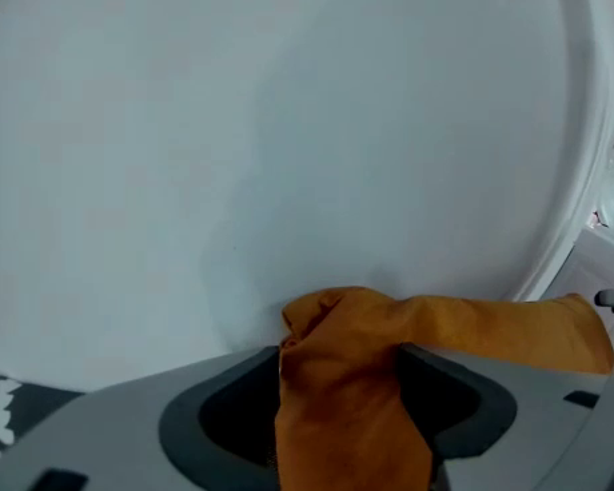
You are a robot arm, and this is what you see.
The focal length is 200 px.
What is the distance between the camera and the spot at pixel (331, 212)?
Options: 4 inches | 2 inches
Answer: 4 inches
What is the distance between the camera and the spot at pixel (383, 184)?
Options: 4 inches | 2 inches
Answer: 4 inches
I need to know: is the spot at pixel (267, 190) over 5.1 inches from the camera?
Options: Yes | No
Answer: No
Compute the depth of the spot at pixel (160, 318) in camera coordinates.
Options: 1 inch | 8 inches | 4 inches | 2 inches
Answer: 4 inches
More than 7 inches between the camera and the spot at pixel (298, 222)?
Options: Yes | No
Answer: No
Give me the range from the camera to the spot at pixel (409, 68).
Options: 1 inch | 2 inches | 3 inches
Answer: 3 inches
